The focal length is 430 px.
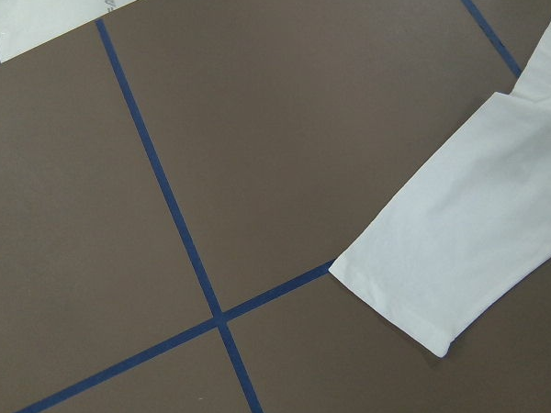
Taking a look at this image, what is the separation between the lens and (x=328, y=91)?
0.476m

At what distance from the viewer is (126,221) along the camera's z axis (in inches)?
18.20

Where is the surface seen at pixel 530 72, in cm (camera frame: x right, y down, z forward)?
(27.5, -14.6, 45.5)

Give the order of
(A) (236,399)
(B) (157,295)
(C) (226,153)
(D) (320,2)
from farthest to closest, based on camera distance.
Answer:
(D) (320,2)
(C) (226,153)
(B) (157,295)
(A) (236,399)

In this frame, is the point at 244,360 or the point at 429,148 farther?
the point at 429,148

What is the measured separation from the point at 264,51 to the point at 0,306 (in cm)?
40.1

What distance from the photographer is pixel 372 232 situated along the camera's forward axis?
0.433 m

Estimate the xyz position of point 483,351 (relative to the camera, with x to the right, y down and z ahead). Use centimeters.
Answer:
(19.4, 13.5, 39.7)

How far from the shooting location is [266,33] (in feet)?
1.644

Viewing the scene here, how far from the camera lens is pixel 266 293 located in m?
0.430

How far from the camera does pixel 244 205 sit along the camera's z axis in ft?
1.490

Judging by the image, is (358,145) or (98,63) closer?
(358,145)

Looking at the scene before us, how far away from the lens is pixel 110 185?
47.4cm

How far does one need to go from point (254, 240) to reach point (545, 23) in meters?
0.405

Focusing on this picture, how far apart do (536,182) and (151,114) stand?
0.419 metres

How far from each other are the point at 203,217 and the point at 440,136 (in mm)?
266

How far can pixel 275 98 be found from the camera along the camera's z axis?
480mm

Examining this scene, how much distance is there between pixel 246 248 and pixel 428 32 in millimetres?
318

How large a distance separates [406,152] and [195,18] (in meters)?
0.298

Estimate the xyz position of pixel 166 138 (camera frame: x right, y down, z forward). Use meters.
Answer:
(-0.122, -0.077, 0.482)

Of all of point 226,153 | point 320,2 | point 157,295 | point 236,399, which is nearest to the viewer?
point 236,399

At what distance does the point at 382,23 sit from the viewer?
48.9 centimetres

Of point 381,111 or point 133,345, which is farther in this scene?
point 381,111
